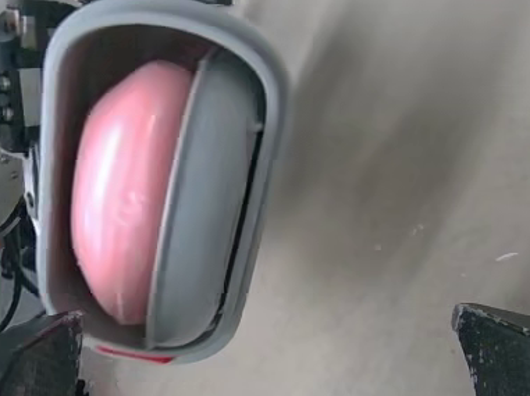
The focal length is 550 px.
Depth estimate for the case, please. Measure in cm.
About 8.9 cm
How long is the pink soap in reality, in cm?
About 4.3 cm
If I drew a straight line from the pink soap to the case, how long would it be, in cm?
About 1.9 cm
